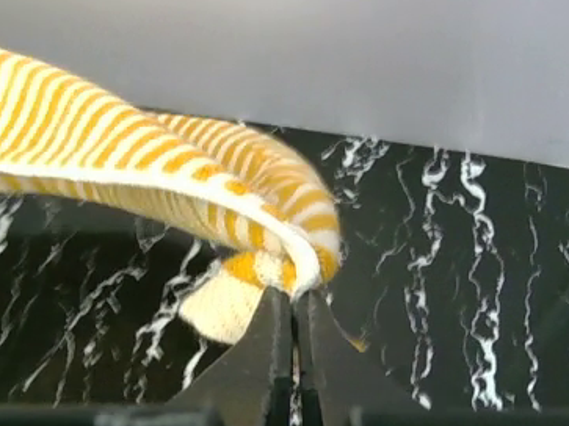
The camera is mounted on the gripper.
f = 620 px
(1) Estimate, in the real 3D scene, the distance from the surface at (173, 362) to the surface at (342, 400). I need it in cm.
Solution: 47.1
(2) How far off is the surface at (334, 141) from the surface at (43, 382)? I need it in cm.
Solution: 36.5
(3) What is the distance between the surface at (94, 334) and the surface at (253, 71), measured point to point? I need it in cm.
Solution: 29.2
